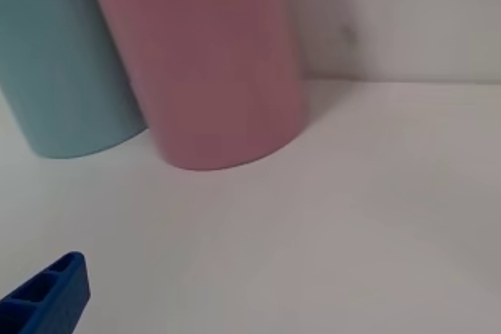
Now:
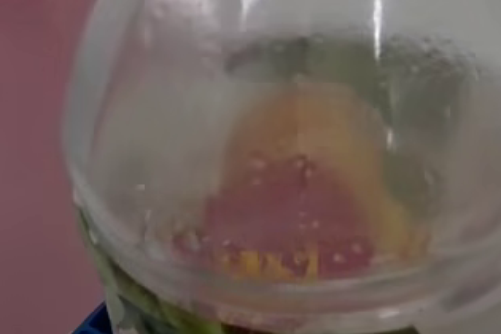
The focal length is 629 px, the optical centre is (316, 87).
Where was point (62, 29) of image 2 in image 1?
out of view
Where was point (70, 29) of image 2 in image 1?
out of view
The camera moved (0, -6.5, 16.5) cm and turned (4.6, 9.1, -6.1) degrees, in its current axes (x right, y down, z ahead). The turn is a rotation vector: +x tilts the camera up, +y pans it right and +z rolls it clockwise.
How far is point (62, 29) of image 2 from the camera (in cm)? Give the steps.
In image 1: out of view, so can't triangulate
Estimated depth ≈ 29.4 cm
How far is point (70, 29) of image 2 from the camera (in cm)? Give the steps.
In image 1: out of view, so can't triangulate
Estimated depth ≈ 29.7 cm
